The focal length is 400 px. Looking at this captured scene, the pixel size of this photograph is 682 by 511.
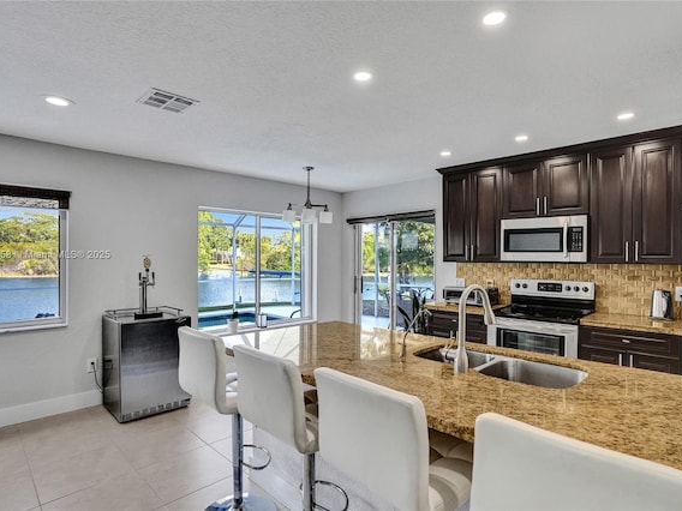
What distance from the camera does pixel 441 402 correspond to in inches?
56.2

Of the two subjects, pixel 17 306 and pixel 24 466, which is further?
pixel 17 306

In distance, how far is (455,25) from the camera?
177 centimetres

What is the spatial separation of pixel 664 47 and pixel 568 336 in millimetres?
2212

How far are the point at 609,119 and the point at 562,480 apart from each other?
9.74 feet

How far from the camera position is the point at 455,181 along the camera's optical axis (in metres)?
4.54

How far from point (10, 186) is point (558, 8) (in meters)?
4.13

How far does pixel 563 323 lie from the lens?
11.2 feet

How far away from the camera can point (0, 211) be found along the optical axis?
3.50 metres

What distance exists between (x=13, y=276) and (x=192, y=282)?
1.58m

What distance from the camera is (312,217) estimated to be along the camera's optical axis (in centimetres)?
400

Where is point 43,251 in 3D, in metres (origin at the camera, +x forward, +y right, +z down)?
(3.72, -2.73, -0.04)

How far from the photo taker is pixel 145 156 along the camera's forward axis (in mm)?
4090

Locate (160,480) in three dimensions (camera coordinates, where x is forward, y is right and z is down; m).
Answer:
(2.62, -1.17, 1.46)

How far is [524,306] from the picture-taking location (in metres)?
4.19

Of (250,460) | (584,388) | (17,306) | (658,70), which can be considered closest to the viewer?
(584,388)

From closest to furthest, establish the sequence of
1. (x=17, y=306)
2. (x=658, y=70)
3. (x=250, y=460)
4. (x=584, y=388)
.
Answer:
(x=584, y=388), (x=658, y=70), (x=250, y=460), (x=17, y=306)

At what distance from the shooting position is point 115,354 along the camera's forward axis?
361cm

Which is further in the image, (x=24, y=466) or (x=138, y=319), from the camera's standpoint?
(x=138, y=319)

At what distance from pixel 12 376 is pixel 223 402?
8.76 ft

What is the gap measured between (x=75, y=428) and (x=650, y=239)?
5.00 meters

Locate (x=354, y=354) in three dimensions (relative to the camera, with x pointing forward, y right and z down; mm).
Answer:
(2158, 74, 528)

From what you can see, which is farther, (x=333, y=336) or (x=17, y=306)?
(x=17, y=306)
